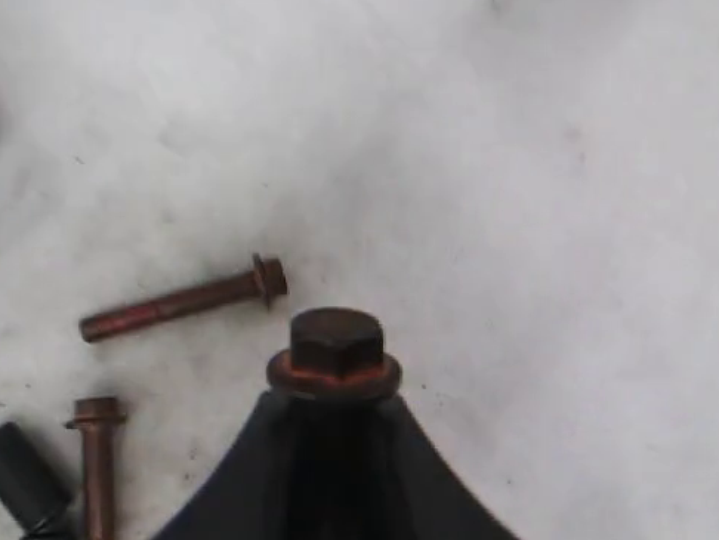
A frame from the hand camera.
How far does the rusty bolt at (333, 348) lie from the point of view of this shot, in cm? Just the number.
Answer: 10.1
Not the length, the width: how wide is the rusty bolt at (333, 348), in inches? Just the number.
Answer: 0.7
